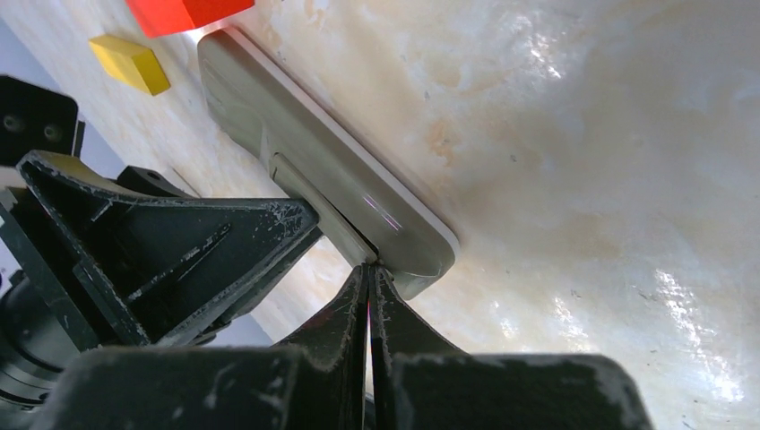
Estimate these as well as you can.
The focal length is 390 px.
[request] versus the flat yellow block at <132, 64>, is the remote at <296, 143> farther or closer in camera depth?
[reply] closer
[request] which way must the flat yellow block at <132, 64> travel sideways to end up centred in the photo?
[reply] right
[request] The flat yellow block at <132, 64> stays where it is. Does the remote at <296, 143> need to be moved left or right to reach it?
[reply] left
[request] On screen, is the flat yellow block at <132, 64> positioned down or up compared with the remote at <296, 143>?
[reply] up
